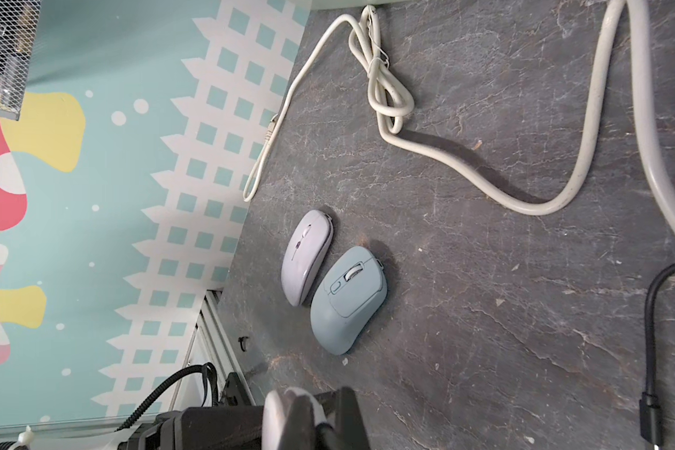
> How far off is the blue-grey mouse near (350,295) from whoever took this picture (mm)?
325
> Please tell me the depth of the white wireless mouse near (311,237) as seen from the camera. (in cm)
40.8
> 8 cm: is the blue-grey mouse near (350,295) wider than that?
No.
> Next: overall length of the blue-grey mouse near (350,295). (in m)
0.095
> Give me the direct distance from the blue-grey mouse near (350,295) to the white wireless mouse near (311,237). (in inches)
4.0
